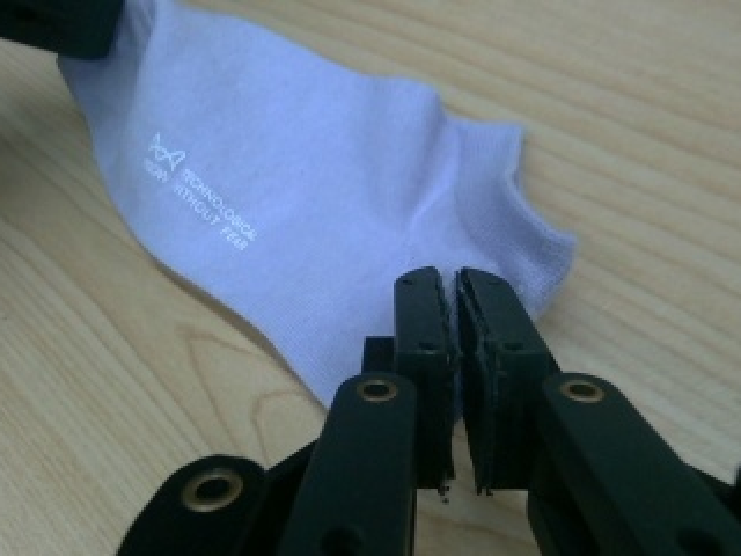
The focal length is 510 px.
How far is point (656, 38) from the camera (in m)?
0.16
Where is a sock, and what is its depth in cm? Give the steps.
Position in the image: (302, 181)
Opposite edges: (208, 293), (393, 79)
Span in the image = sqrt((393 - 208)^2 + (293 - 79)^2) = 283 px
Real span: about 7.8 cm
Depth = focal length * real span / span in the image = 510 * 7.8 / 283 = 14.1 cm
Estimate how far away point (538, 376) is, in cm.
7.4
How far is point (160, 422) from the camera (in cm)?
12.4
